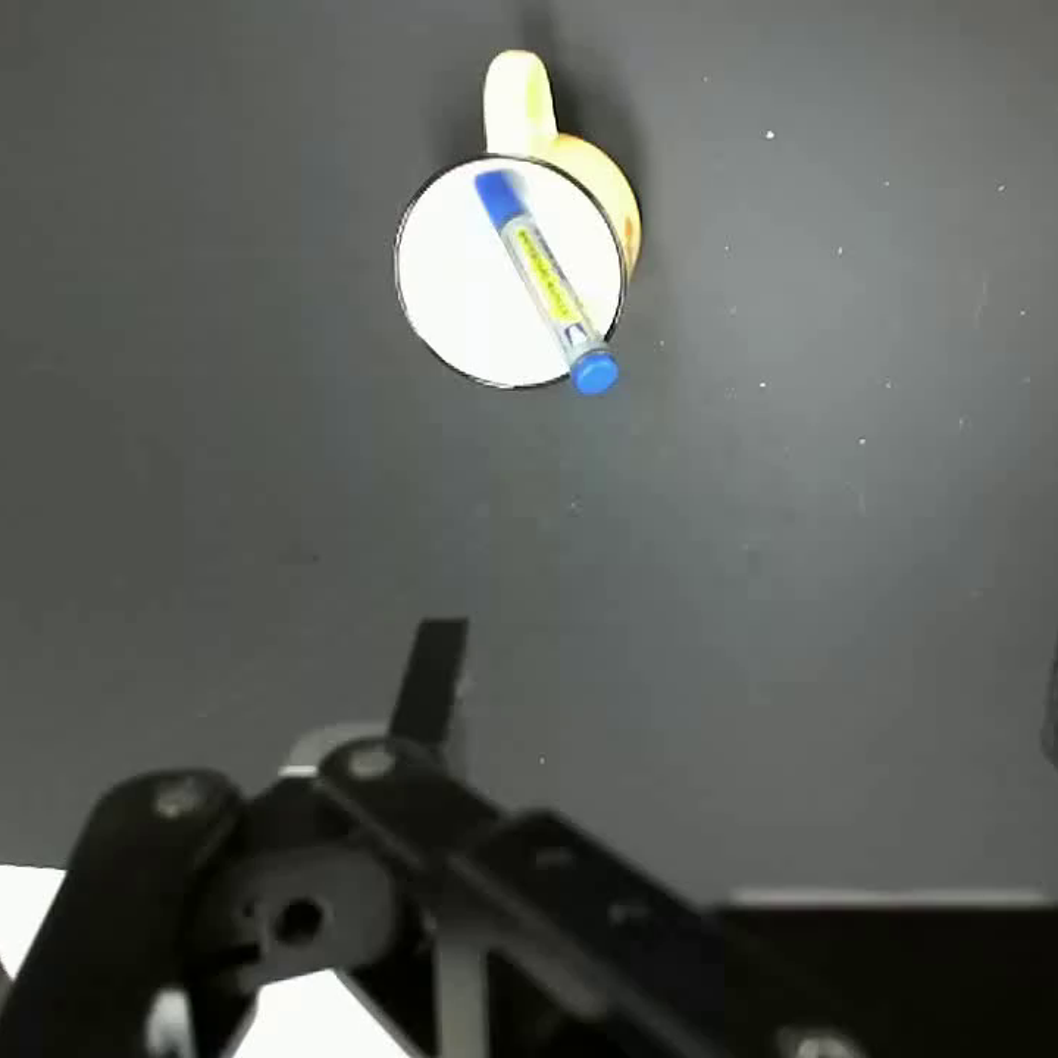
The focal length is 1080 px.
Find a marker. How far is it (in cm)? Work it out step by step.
Location: (582, 347)
Edges: (492, 171), (604, 391)
Size in pixels = sqrt((604 - 492)^2 + (391 - 171)^2) = 247 px
True size: about 9.5 cm
Distance from the camera = focal length * true size / size in pixels = 1080 * 9.5 / 247 = 41.5 cm
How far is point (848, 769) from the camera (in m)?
0.631
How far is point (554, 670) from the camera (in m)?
0.635
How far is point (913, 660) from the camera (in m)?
0.586
